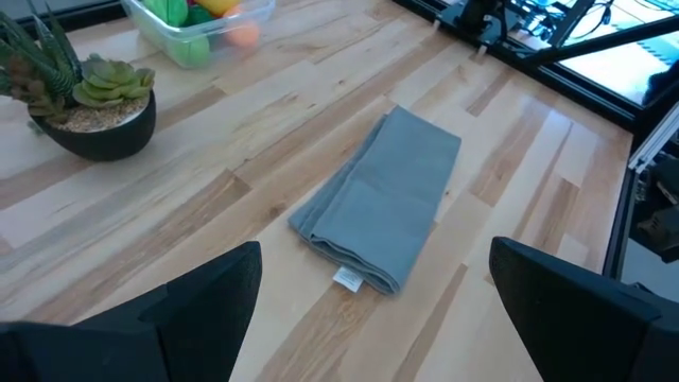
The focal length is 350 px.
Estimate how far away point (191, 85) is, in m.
0.451
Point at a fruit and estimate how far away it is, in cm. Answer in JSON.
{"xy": [175, 19], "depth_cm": 43.0}
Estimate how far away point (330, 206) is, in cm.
35.3
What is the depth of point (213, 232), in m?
0.333
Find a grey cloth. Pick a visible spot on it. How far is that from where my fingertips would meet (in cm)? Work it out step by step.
Where the fingertips would meet: at (374, 254), depth: about 11.0 cm
Grey cloth: at (364, 222), depth: about 35.1 cm
Ahead = object depth - fingertip depth = 35.1 - 11.0 = 24.1 cm
Right of the fingertips: about 1.2 cm
Down from the fingertips: about 0.9 cm
Total distance = sqrt(ahead^2 + right^2 + down^2) = sqrt(24.1^2 + 1.2^2 + 0.9^2) = 24.1 cm
